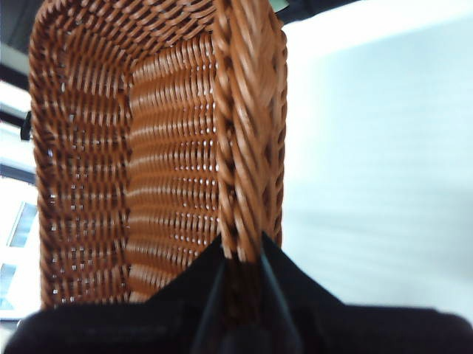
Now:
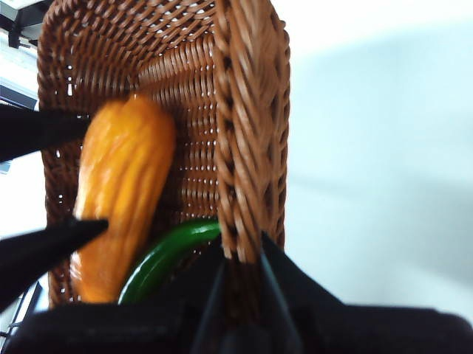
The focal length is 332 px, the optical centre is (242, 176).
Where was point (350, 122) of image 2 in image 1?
[293, 183]
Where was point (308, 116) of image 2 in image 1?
hidden
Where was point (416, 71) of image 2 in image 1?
[336, 139]
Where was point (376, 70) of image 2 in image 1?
[309, 139]
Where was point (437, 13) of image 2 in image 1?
[348, 91]
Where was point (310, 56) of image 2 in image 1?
hidden
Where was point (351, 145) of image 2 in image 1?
[295, 203]
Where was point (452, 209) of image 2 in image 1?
[371, 251]
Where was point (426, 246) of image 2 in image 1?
[355, 285]
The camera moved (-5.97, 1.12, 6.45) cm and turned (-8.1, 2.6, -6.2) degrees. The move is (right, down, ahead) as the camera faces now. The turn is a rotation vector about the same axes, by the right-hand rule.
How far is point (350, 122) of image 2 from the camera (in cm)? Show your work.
Same point in image 1: (293, 183)
Lens distortion: small
Corrected for the turn = (293, 183) rotated by (8.1, -2.6, 6.2) degrees = (279, 141)
Parallax in x = 279 - 350 = -71 px
Pixels from centre = 279 - 242 = 37 px
Depth = (focal length * move right - pixels from centre * move ahead) / parallax = (332 * (-5.97) - 37 * 6.45) / (-71) = (-1982.04 - 238.65) / (-71) = -2220.69 / (-71) = 31.3 cm
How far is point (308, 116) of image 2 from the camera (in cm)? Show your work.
Same point in image 1: hidden, so can't triangulate
Estimated depth ~ 34.8 cm
